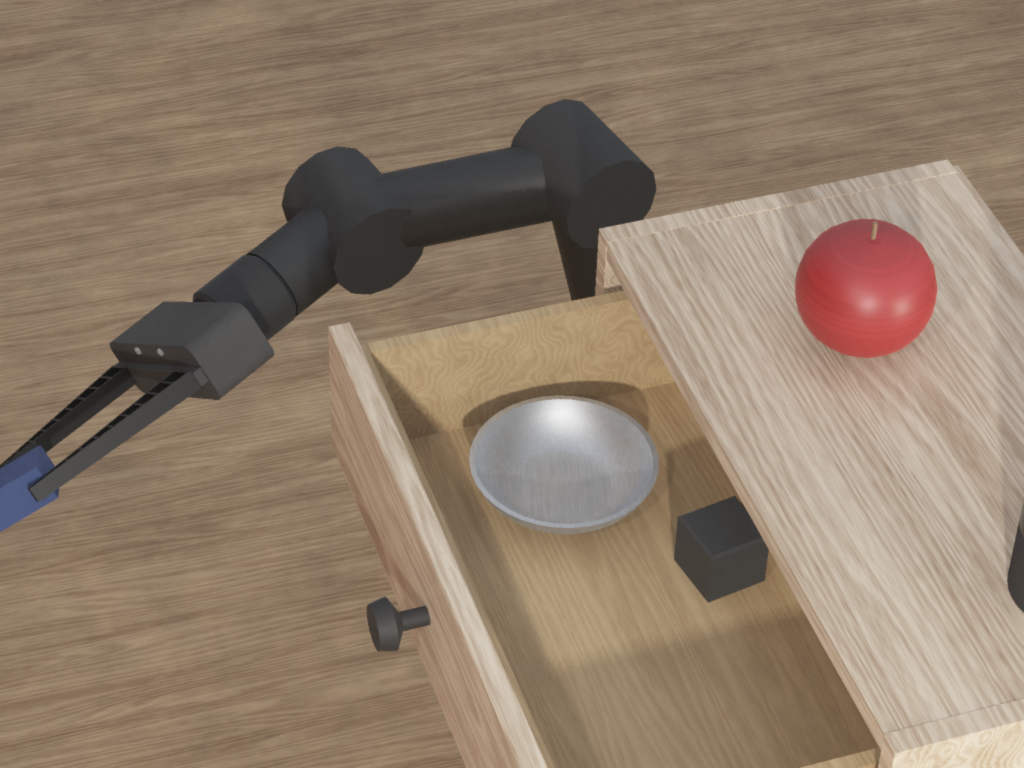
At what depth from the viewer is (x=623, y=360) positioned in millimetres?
1533

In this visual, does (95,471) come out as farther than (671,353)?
Yes

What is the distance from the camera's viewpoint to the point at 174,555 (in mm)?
2037

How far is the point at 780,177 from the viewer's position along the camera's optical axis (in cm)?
238.7

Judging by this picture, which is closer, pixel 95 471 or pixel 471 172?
pixel 471 172

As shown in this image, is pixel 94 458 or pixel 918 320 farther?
pixel 94 458

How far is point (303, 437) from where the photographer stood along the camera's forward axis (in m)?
2.133

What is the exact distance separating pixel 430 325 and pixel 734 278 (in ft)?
2.571

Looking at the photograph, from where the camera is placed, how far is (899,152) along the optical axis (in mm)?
2417

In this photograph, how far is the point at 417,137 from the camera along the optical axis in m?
2.417

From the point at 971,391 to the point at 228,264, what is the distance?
99.8cm

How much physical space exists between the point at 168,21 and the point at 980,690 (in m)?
1.461

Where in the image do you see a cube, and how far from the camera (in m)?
(720, 549), 1.414 m

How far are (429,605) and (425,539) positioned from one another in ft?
0.117

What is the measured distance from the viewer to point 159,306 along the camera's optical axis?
1.706m

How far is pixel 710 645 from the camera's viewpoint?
1412 mm

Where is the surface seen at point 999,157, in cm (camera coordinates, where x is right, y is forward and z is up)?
(42.8, 241.5, 19.9)

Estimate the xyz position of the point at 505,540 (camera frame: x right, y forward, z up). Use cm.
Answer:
(-0.3, 146.4, -8.3)
